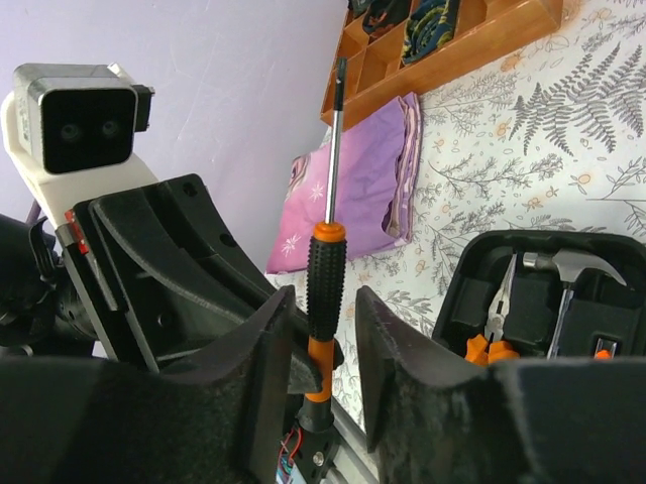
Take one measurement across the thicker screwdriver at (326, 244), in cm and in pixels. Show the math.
Physical size ≈ 1.2 cm
Endpoints: (310, 243), (346, 246)
Size in the image = sqrt((346 - 310)^2 + (246 - 243)^2) = 36 px
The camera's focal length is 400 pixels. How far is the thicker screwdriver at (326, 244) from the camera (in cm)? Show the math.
Distance from the camera = focal length * physical size / size in the image = 400 * 1.2 / 36 = 13.3 cm
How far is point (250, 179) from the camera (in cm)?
70.3
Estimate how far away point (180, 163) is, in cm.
64.3
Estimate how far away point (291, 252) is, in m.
0.605
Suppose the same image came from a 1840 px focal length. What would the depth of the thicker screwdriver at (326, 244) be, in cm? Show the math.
Distance from the camera = focal length * physical size / size in the image = 1840 * 1.2 / 36 = 61.3 cm
